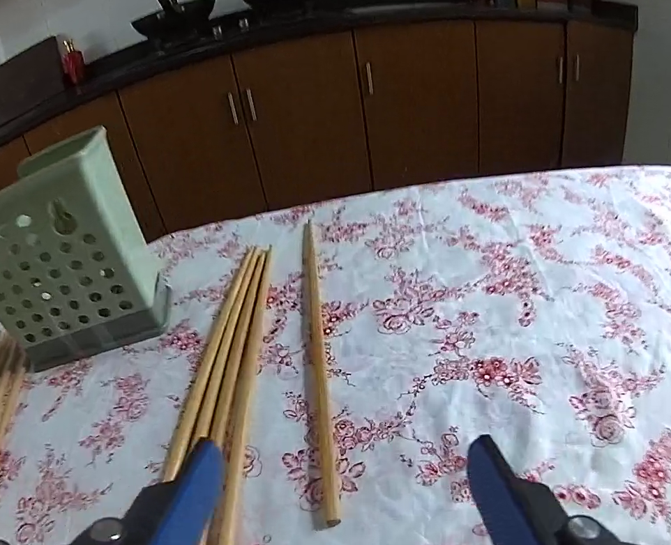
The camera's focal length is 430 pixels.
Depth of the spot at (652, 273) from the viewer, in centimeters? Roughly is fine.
Somewhere near 27 centimeters.
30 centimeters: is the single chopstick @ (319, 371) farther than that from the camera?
No
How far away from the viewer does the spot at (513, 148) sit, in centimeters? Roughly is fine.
The spot at (513, 148) sits about 151 centimeters away.
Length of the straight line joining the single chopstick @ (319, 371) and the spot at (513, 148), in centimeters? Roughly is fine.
It's about 155 centimeters.
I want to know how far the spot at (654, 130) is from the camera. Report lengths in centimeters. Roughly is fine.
About 133 centimeters from the camera.
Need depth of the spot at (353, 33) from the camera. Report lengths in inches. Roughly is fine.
It's 47 inches away.
